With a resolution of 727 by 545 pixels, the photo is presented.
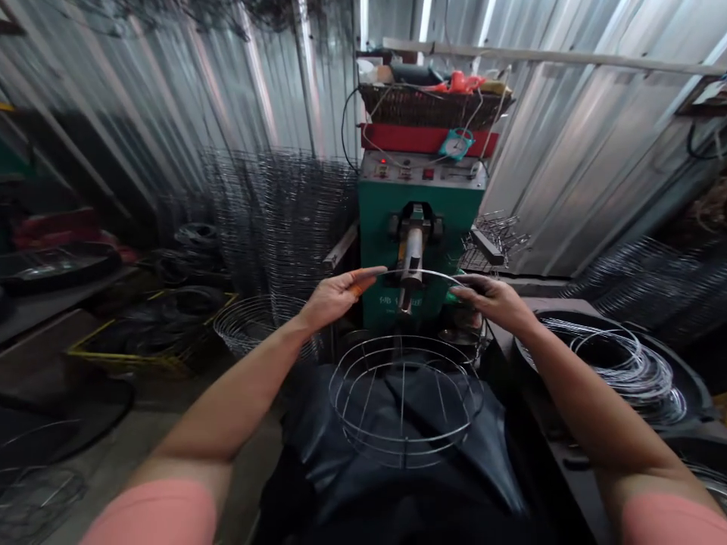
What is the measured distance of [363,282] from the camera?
335mm

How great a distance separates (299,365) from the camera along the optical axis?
0.807 m

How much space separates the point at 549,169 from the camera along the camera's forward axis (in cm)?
105.0

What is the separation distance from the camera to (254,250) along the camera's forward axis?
1122 mm

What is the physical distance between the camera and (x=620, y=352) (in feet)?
1.775

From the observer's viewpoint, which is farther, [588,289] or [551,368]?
[588,289]

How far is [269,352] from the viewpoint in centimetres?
29.2

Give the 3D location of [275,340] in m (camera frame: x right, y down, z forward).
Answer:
(-0.103, 0.107, 0.298)

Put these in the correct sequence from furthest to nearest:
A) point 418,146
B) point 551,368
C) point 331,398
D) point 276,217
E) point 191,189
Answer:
point 191,189, point 276,217, point 418,146, point 331,398, point 551,368

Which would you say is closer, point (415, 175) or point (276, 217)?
point (415, 175)

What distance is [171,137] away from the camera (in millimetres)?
1247

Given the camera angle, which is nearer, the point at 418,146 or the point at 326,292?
the point at 326,292

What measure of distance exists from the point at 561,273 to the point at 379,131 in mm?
1660

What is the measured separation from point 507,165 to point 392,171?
2.548 ft

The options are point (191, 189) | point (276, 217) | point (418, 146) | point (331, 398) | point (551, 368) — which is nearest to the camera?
point (551, 368)

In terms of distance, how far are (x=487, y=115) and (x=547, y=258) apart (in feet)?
4.204

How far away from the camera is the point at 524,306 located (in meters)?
0.267

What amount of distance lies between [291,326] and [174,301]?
1164 mm

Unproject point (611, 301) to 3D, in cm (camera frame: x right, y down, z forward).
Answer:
(112.8, 17.4, 94.8)

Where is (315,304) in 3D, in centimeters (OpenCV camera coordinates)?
(-5.8, 5.2, 30.7)

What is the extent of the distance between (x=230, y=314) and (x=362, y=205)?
2.043 feet

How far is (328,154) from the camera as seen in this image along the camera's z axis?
46.06 inches

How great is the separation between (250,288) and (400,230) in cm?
91.3
